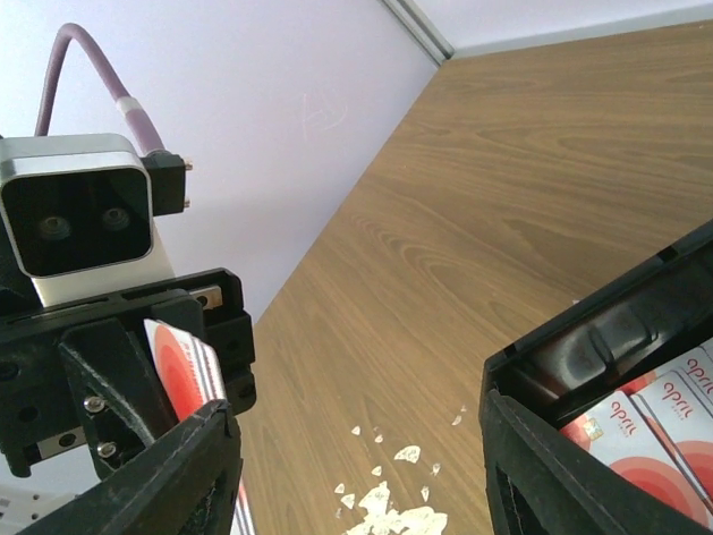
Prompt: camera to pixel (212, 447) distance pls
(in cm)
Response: 7.8

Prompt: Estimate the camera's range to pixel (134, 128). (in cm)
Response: 19.2

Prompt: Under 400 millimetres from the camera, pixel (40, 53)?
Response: no

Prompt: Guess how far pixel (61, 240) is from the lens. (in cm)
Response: 14.7

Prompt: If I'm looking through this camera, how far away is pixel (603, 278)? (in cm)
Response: 31.1

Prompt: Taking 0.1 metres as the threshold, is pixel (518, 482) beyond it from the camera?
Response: no

